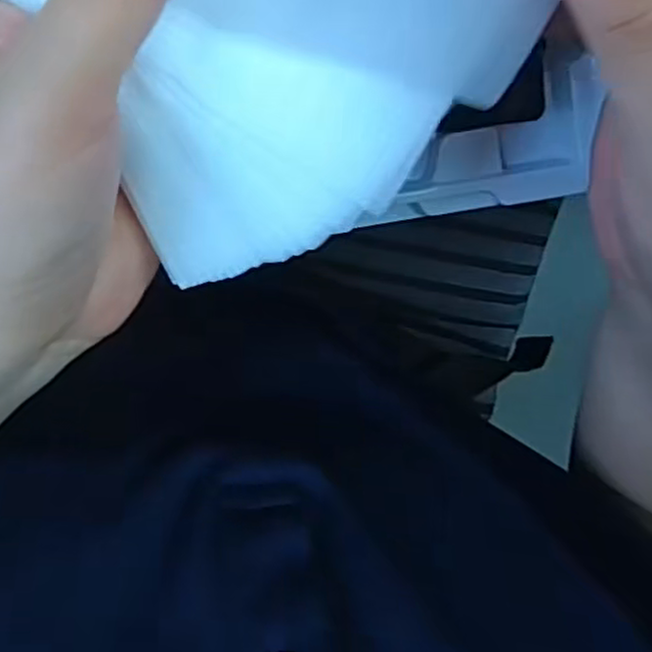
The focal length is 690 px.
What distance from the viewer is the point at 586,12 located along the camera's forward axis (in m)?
0.15

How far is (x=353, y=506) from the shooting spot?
0.768 ft

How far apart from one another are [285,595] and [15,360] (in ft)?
0.33

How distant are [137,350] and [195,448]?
0.08m

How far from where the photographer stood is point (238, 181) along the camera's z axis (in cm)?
16.3

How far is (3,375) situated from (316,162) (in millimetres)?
93

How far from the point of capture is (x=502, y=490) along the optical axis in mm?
268

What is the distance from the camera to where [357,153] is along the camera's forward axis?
0.17 m

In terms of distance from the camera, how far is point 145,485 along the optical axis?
0.23 meters

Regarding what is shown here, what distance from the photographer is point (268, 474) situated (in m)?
0.24

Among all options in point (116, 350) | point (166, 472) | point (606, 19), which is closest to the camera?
point (606, 19)

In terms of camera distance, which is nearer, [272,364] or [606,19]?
[606,19]

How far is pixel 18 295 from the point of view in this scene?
0.446 feet

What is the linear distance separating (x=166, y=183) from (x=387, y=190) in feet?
0.18

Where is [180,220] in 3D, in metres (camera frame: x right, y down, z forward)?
(-0.036, -0.026, 0.165)

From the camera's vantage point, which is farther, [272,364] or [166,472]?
[272,364]

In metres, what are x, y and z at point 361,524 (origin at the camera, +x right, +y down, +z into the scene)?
(0.007, 0.055, 0.229)

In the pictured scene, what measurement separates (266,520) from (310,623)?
0.03 meters

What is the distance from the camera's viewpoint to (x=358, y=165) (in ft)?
0.55

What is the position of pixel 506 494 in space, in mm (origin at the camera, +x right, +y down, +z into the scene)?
(56, 51, 268)

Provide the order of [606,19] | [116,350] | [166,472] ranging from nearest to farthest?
[606,19] < [166,472] < [116,350]

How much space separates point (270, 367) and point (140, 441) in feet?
0.28
